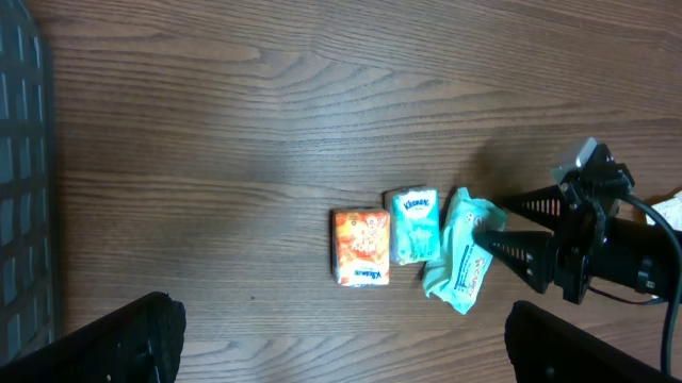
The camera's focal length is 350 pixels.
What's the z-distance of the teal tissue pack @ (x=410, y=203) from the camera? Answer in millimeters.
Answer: approx. 340 mm
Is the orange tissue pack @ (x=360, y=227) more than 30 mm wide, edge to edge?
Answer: yes
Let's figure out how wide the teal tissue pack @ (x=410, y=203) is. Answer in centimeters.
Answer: approx. 4.8 cm
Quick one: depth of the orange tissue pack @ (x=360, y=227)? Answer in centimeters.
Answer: approx. 32.8 cm
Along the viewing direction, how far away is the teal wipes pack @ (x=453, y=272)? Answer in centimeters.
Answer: approx. 36.5 cm
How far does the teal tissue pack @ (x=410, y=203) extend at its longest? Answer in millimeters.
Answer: approx. 74 mm
